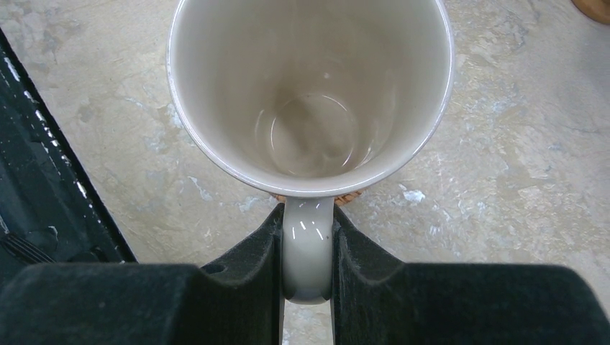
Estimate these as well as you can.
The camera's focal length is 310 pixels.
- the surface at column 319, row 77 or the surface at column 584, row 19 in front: The surface at column 319, row 77
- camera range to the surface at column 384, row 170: 9.7 cm
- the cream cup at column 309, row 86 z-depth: 21.4 cm
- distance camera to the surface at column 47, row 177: 24.0 cm
